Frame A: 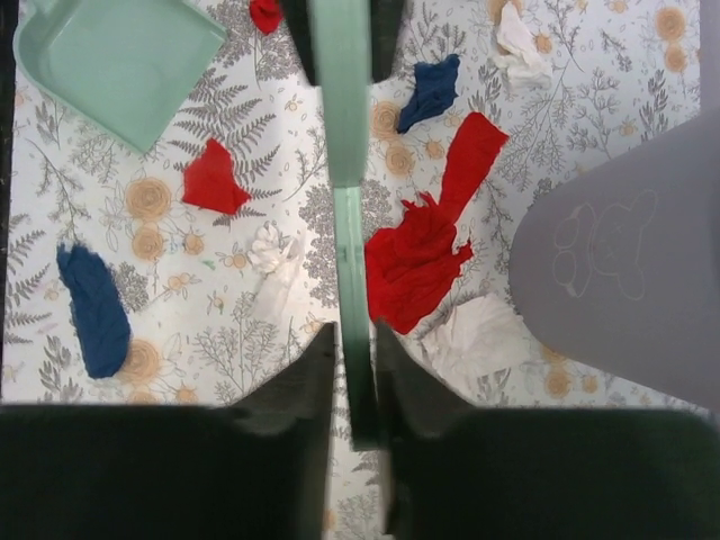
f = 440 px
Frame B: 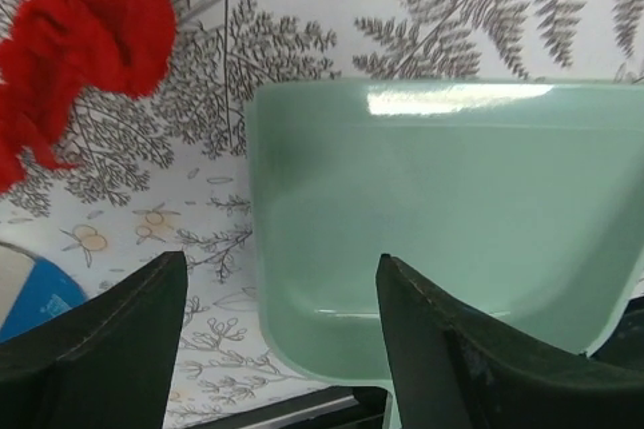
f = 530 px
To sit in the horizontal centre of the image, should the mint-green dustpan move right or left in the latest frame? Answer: left
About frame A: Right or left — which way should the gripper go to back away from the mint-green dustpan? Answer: right
